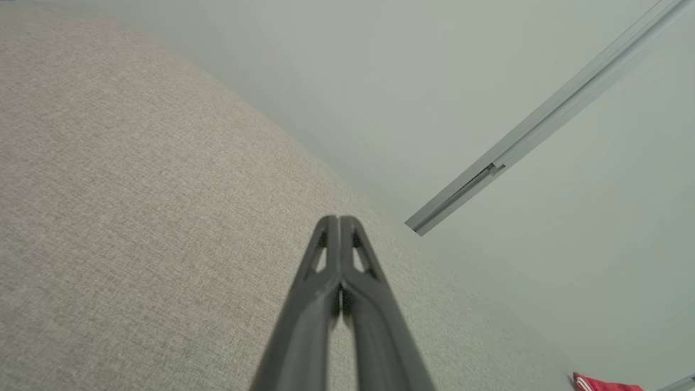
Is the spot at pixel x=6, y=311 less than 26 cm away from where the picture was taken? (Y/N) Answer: Y.
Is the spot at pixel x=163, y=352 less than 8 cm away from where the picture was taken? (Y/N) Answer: N.
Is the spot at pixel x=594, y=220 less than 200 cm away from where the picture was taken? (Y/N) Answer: Y.
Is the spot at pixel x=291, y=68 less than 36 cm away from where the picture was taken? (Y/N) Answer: N.
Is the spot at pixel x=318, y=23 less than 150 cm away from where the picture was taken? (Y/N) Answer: Y.
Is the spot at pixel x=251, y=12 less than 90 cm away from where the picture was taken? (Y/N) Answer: Y.
